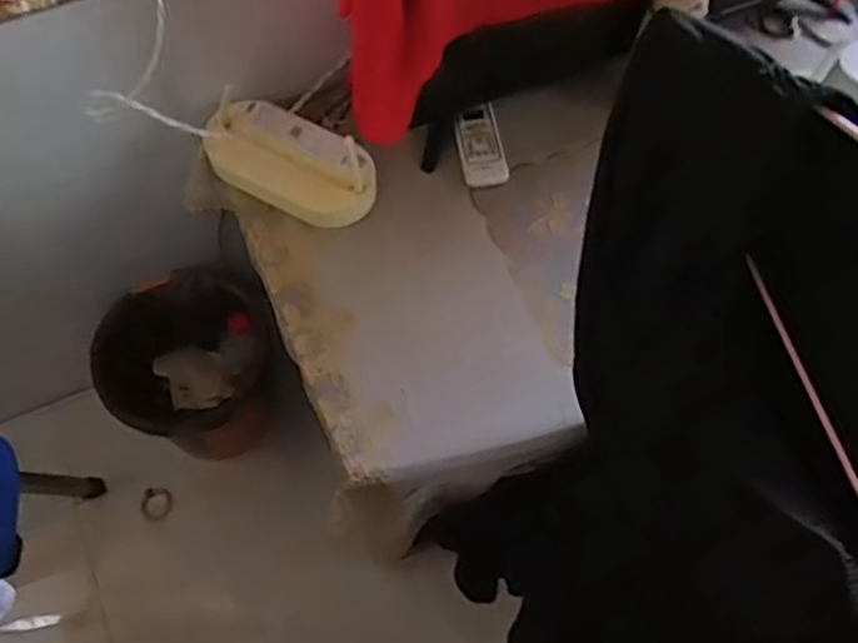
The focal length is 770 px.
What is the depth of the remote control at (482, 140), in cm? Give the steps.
Edge pixels: (471, 109), (491, 187)
Physical size parallel to the image plane ≈ 10.2 cm
Size in pixels = sqrt((491 - 471)^2 + (187 - 109)^2) = 81 px
Depth = focal length * physical size / size in pixels = 770 * 10.2 / 81 = 97.0 cm
